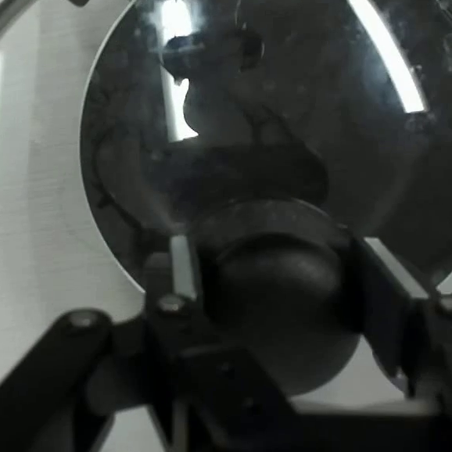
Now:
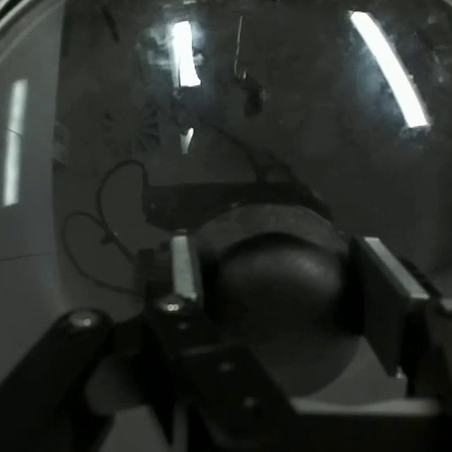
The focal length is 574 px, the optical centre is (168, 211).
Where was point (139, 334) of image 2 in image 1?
on the gripper
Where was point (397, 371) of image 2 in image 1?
on the gripper
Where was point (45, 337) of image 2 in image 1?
on the gripper
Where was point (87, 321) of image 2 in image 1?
on the gripper
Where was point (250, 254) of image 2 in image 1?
moved
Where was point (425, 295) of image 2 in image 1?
on the gripper
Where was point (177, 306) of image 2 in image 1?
on the gripper
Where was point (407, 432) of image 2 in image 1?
on the gripper
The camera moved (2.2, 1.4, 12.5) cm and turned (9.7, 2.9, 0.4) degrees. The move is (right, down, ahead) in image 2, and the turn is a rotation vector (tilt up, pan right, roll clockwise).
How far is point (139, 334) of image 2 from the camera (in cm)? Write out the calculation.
In image 1: it moves with the camera, so can't triangulate
Depth by eye ≈ 12.3 cm
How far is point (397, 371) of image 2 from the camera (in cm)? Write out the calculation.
In image 1: it moves with the camera, so can't triangulate
Depth by eye ≈ 13.8 cm
